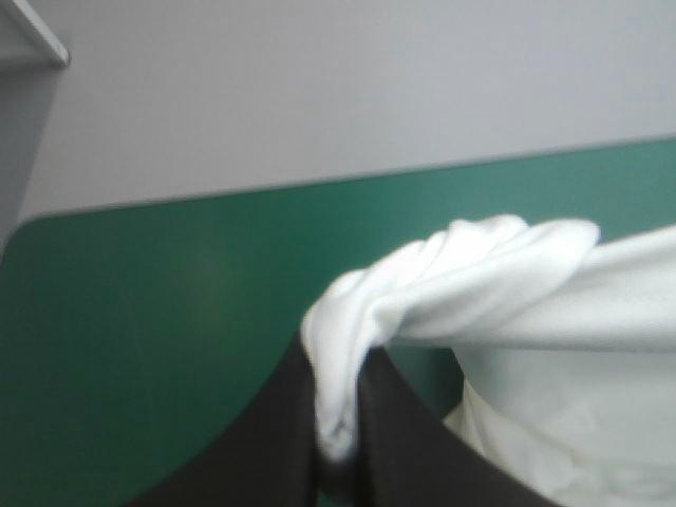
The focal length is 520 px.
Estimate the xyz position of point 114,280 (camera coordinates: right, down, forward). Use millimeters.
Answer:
(-199, 48, 476)

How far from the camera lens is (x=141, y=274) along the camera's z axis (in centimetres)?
47.5

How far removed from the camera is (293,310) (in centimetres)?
43.1

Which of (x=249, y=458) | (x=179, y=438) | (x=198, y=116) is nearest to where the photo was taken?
(x=249, y=458)

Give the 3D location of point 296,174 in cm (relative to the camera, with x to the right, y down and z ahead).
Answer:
(-3.7, -5.1, 50.4)

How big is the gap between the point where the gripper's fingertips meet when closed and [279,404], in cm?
3.8

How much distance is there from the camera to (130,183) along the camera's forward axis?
53.2 cm

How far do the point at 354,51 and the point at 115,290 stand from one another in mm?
346

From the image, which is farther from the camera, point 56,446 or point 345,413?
point 56,446

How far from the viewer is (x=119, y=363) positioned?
43.2 centimetres

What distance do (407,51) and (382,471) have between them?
543 mm

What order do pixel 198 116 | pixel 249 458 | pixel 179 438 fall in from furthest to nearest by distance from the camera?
pixel 198 116 → pixel 179 438 → pixel 249 458

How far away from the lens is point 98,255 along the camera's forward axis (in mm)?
495

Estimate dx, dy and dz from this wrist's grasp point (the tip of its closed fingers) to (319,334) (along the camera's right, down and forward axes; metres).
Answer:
(-0.004, -0.010, -0.015)

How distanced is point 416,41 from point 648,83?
22.5 cm

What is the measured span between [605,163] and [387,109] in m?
0.204

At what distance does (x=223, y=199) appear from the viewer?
1.654 feet

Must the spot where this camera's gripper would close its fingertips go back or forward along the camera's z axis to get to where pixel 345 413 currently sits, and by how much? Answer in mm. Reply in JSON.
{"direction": "back", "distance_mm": 28}

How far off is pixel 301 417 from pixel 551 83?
19.87 inches

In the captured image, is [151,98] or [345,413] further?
[151,98]

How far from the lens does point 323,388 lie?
0.093 m

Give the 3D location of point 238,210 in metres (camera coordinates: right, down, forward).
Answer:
(-0.091, -0.016, 0.495)

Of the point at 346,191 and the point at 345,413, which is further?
the point at 346,191

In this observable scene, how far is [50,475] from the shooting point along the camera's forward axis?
15.51 inches

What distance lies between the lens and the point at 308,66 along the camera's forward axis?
1.872 ft

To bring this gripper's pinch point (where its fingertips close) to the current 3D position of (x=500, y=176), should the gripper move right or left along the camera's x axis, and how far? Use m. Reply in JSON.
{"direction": "right", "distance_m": 0.146}

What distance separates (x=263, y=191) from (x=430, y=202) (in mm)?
158
